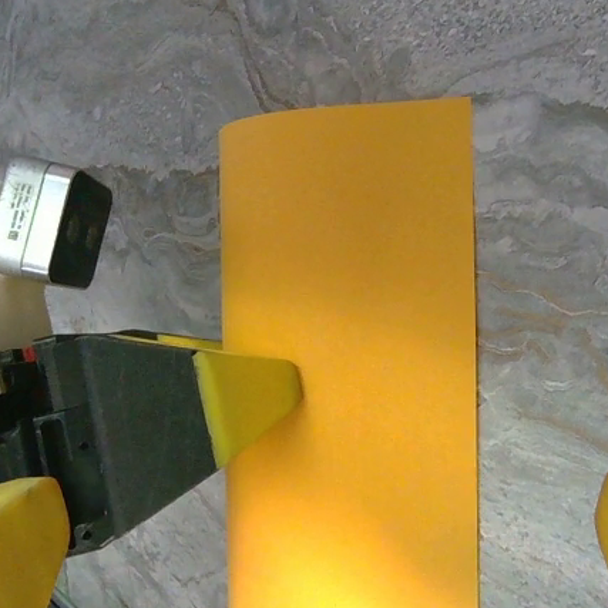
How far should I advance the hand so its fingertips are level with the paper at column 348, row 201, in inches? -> Around 4.5 in
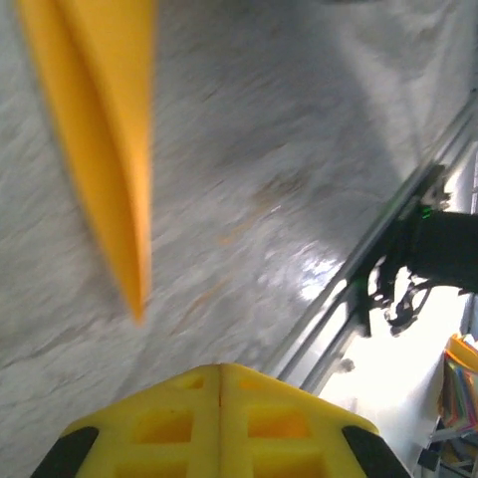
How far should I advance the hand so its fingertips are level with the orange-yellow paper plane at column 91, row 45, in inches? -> Around 1.8 in
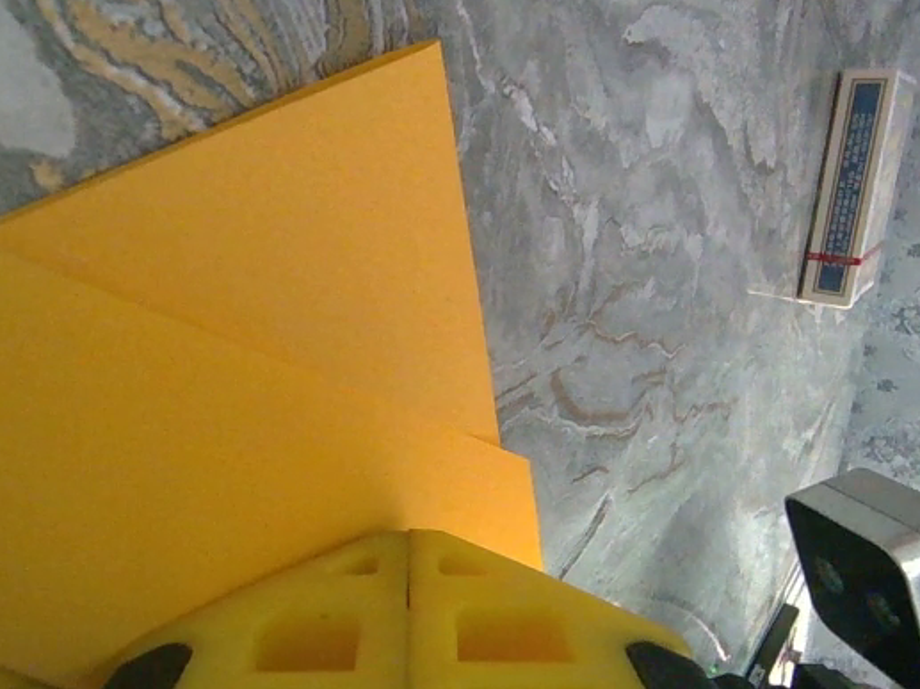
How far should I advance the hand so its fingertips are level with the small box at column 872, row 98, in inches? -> Around 7.6 in
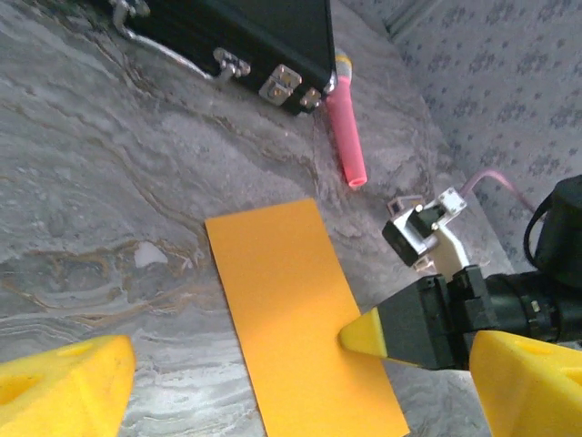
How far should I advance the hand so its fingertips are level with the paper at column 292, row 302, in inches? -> Around 6.2 in
